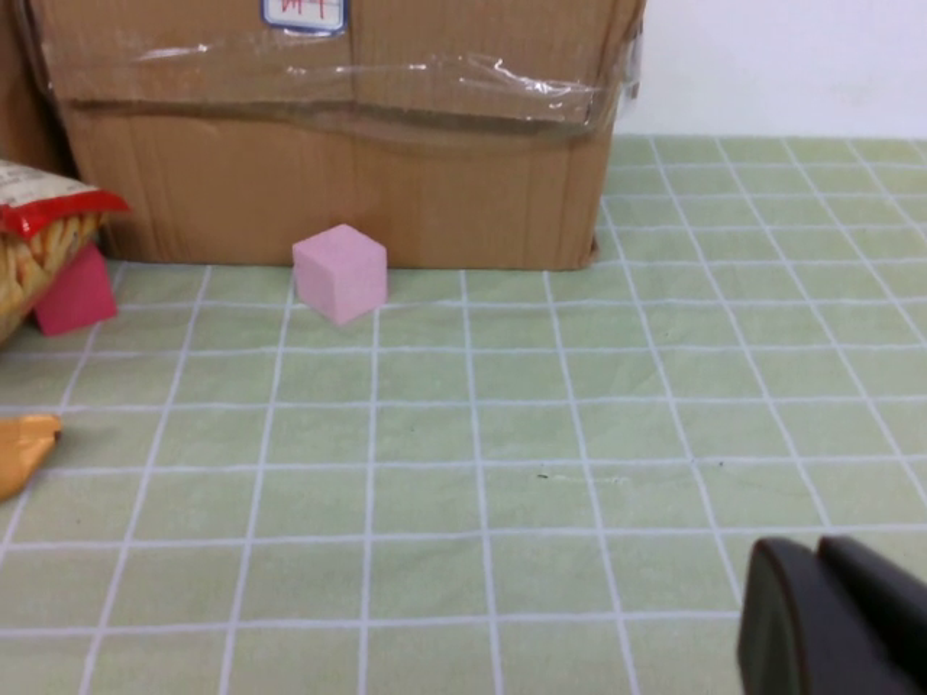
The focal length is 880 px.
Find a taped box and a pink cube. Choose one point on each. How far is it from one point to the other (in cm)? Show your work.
Taped box: pixel (439, 126), depth ≈ 44.9 cm
Pink cube: pixel (339, 264), depth ≈ 46.0 cm
Gap in the image plane ≈ 8.7 cm
Depth gap = 46.0 − 44.9 = 1.1 cm
Distance = √(gap in the image plane² + depth gap²) = √(8.7² + 1.1²) = 8.8 cm
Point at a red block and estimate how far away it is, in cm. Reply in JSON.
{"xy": [78, 300], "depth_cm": 45.0}
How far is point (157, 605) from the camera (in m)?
0.34
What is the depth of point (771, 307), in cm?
49.8
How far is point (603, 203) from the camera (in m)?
0.58
